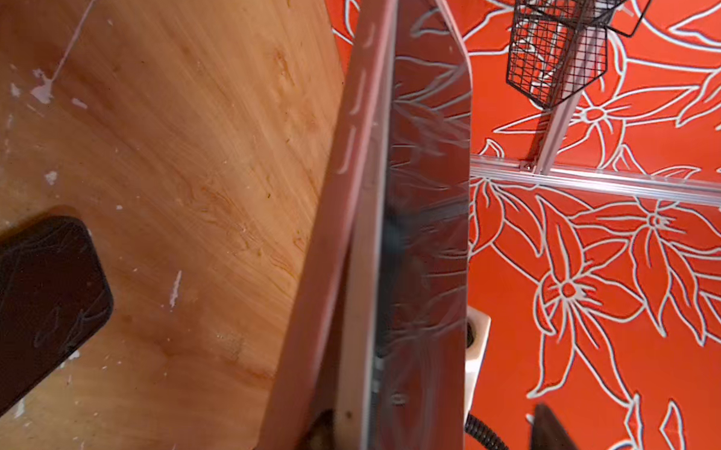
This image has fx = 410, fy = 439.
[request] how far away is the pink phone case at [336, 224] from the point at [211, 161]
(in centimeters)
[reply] 33 centimeters.
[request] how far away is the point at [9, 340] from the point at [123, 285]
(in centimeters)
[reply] 8 centimeters.
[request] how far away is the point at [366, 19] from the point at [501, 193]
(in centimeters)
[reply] 82 centimeters.
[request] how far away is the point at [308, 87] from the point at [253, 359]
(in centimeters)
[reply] 34 centimeters.
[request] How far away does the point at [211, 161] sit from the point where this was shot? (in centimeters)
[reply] 39 centimeters.
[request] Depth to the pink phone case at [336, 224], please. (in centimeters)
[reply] 9 centimeters.
